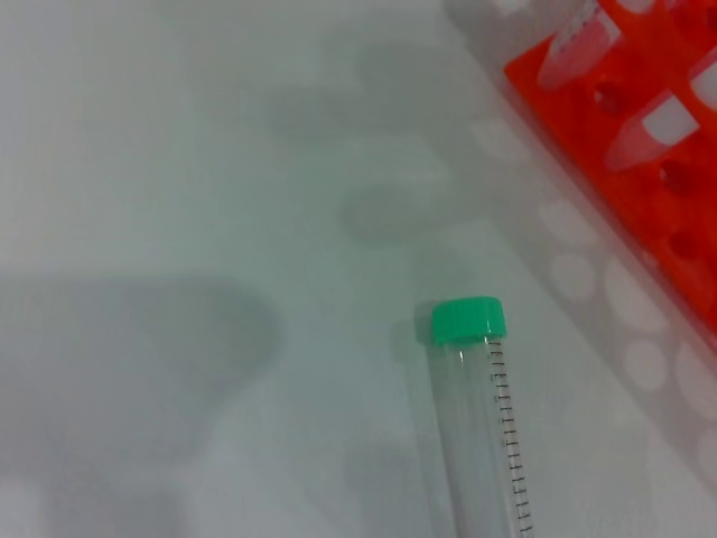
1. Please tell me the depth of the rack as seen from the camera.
226 millimetres
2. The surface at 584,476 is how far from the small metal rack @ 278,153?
Not in the image
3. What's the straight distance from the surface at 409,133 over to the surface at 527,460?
103 millimetres
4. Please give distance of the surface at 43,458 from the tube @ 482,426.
112 millimetres
